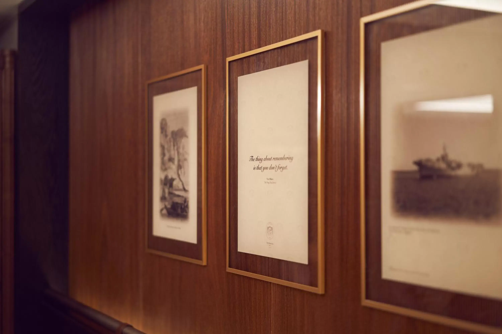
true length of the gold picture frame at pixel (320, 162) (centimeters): 56
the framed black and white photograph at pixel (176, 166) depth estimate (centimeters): 178
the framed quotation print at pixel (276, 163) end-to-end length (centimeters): 58
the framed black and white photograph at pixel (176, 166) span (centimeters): 54
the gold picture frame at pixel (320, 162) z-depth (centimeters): 137
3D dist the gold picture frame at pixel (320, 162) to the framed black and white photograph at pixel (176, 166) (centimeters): 55
